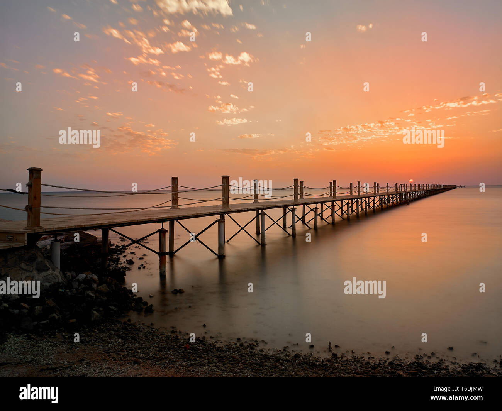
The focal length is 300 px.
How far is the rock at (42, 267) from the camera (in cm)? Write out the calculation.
Opposite edges: (34, 267), (50, 267)
Real size ≈ 34.5 cm
Apparent size = 50 − 34 = 16 px
Distance from the camera = focal length × real size / apparent size = 300 × 34.5 / 16 = 646.9 cm
